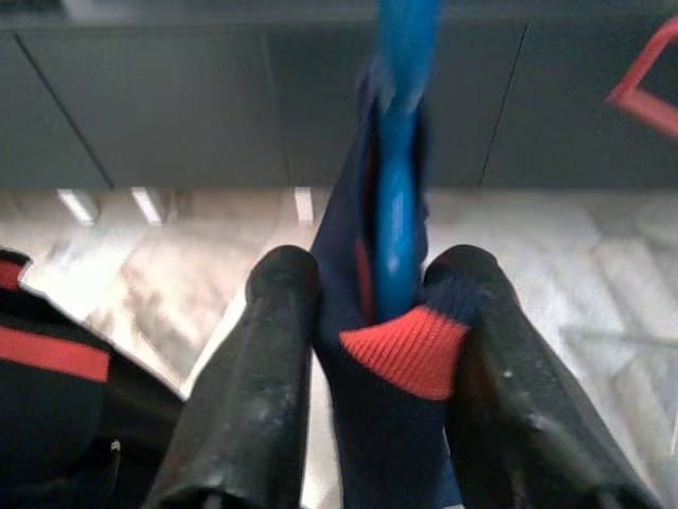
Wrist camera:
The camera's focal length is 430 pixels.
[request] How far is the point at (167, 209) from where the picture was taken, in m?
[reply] It's 1.072 metres away.
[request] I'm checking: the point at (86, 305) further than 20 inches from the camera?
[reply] Yep
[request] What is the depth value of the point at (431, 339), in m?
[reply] The depth is 0.066 metres.
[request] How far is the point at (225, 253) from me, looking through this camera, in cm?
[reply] Roughly 101.8 centimetres.
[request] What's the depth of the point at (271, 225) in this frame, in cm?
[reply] Roughly 106.8 centimetres from the viewpoint.
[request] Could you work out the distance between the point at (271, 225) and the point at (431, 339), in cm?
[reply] My estimate is 102.1 centimetres.
